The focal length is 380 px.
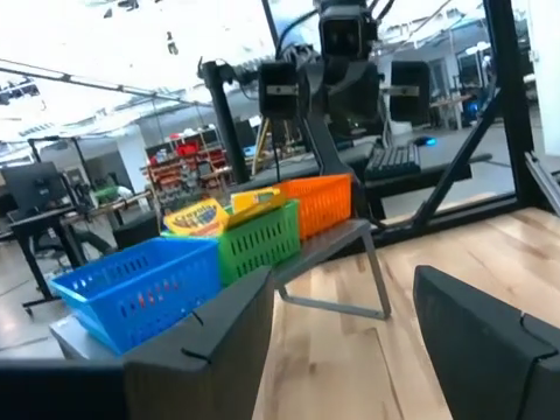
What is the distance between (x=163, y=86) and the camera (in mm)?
4602

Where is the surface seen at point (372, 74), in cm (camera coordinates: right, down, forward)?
(9.6, -14.0, 38.2)

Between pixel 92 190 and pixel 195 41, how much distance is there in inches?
85.34

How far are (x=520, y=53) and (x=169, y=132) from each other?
4561 millimetres

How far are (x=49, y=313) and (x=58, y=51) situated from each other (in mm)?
2727

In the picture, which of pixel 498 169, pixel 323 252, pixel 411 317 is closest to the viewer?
pixel 323 252

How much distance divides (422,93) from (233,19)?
14.815 ft

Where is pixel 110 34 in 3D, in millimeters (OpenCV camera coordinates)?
(-1852, -1927, 4313)

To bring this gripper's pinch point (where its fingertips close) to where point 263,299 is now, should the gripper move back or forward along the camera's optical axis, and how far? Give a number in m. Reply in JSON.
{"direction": "back", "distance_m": 0.020}

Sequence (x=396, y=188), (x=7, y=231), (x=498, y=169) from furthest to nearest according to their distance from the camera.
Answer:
(x=7, y=231), (x=396, y=188), (x=498, y=169)

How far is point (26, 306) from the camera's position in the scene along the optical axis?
4.403 meters

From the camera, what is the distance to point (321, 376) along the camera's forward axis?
0.414 m

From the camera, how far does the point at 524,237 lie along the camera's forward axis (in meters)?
0.576

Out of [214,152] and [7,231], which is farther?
[214,152]

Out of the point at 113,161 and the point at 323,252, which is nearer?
the point at 323,252

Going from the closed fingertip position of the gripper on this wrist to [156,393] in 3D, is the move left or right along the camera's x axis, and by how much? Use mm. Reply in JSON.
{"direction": "left", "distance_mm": 33}

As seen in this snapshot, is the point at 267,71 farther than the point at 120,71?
No

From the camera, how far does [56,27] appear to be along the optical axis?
4.098 m

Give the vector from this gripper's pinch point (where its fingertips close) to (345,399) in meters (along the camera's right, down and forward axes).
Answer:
(0.046, 0.168, 0.260)

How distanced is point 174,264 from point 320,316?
0.297 meters

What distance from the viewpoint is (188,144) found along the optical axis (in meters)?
4.830

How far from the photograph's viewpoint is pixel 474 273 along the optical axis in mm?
518

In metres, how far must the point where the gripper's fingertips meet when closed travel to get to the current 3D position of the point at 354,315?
0.434

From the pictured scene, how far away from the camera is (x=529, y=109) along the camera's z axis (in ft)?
2.144

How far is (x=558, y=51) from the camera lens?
3.223 m

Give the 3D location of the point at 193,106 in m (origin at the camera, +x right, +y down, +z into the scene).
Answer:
(-1.047, -1.256, 4.718)

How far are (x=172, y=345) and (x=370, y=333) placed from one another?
0.441 m
